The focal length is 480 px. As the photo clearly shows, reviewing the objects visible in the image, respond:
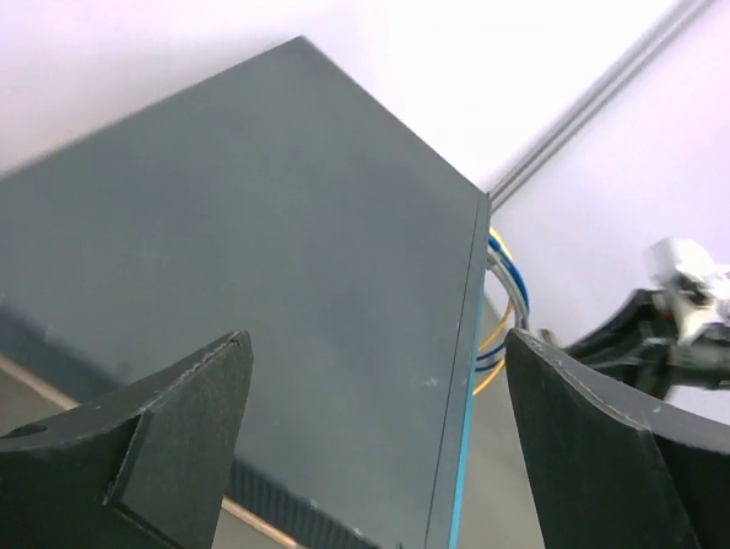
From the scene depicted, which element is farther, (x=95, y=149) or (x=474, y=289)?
(x=474, y=289)

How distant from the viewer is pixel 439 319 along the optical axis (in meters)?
0.37

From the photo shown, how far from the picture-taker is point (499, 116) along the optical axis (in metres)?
0.83

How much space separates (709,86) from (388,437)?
81.9 centimetres

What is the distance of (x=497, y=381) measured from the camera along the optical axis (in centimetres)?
85.8

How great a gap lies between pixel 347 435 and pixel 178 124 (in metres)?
0.23

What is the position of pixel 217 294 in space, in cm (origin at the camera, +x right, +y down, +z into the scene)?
(-7.9, 1.1, 25.7)

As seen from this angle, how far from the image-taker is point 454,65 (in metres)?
0.68

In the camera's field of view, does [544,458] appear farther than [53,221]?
No

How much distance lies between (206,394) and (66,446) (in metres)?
0.05

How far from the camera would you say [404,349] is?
322mm

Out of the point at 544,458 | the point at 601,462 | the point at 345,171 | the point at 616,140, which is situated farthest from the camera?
the point at 616,140

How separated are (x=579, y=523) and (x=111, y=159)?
0.28 meters

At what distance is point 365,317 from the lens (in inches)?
12.49

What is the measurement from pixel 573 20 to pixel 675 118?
24.5 centimetres

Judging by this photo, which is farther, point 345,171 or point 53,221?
point 345,171

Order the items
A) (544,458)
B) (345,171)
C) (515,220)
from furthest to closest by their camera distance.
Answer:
(515,220) → (345,171) → (544,458)

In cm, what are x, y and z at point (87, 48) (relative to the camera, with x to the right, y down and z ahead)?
(-26.8, -21.8, 46.4)

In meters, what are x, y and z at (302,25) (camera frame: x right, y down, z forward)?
(-0.069, -0.277, 0.532)

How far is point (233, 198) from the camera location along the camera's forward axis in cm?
30.9

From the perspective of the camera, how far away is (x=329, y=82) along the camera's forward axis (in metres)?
0.50

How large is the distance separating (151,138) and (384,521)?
256 millimetres

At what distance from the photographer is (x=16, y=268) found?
0.20m
